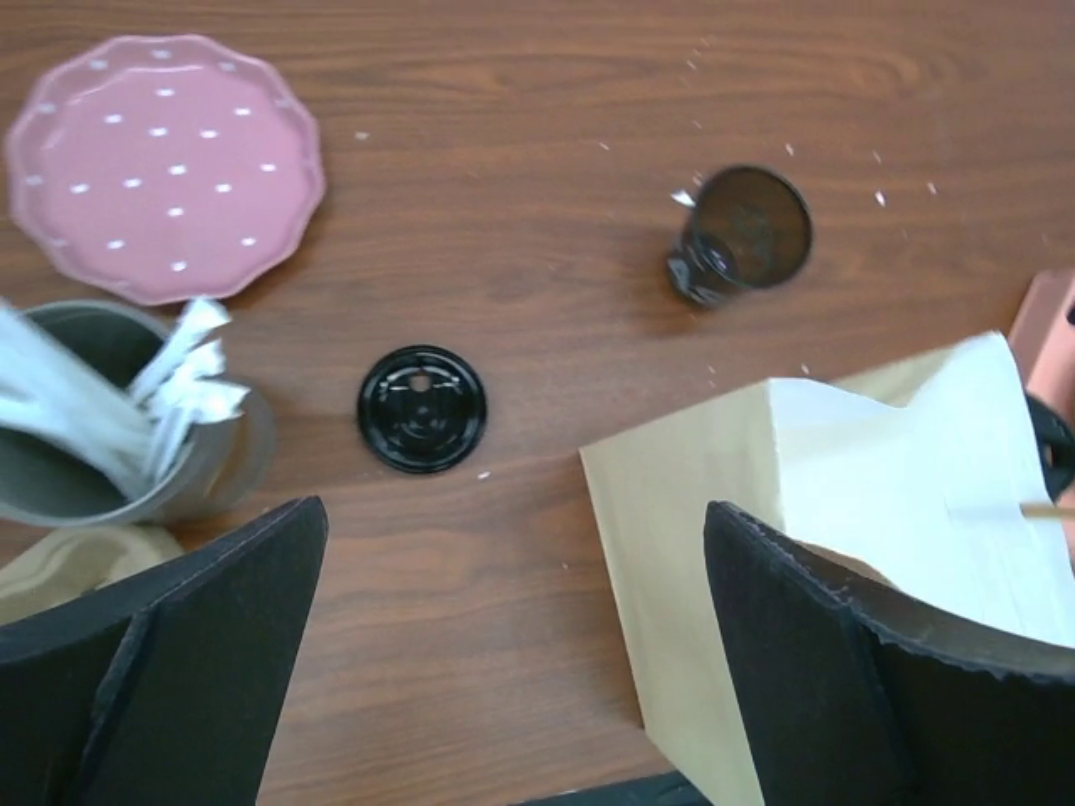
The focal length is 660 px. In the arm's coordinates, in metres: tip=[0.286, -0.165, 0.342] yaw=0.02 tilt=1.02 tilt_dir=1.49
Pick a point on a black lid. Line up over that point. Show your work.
Black lid: pixel (420, 395)
Going straight down, the gripper lands at: (453, 521)
Gap right in the image: about -0.025 m
Gap up in the image: about 0.088 m
Image right, in the arm's axes = (cos(yaw), sin(yaw)) = (cos(0.02), sin(0.02)) = (1.000, 0.020)
Image up, in the arm's axes = (-sin(yaw), cos(yaw)) = (-0.020, 1.000)
Move = gap right * image right + gap up * image up = -0.025 * (1.000, 0.020) + 0.088 * (-0.020, 1.000) = (-0.027, 0.087) m
Target = tip + move = (0.286, -0.165) + (-0.027, 0.087) = (0.259, -0.078) m
Distance to move = sqrt((-0.027)^2 + 0.087^2) = 0.091 m
Lined up before the move (within 0.02 m)? 0.091 >= 0.02, so no
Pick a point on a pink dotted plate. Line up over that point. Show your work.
Pink dotted plate: pixel (165, 172)
Going straight down, the gripper lands at: (453, 521)
Gap right in the image: about -0.207 m
Gap up in the image: about 0.240 m
Image right, in the arm's axes = (cos(yaw), sin(yaw)) = (cos(0.02), sin(0.02)) = (1.000, 0.020)
Image up, in the arm's axes = (-sin(yaw), cos(yaw)) = (-0.020, 1.000)
Move = gap right * image right + gap up * image up = -0.207 * (1.000, 0.020) + 0.240 * (-0.020, 1.000) = (-0.212, 0.236) m
Target = tip + move = (0.286, -0.165) + (-0.212, 0.236) = (0.074, 0.071) m
Distance to move = sqrt((-0.212)^2 + 0.236^2) = 0.317 m
Lined up before the move (within 0.02 m)? 0.317 >= 0.02, so no
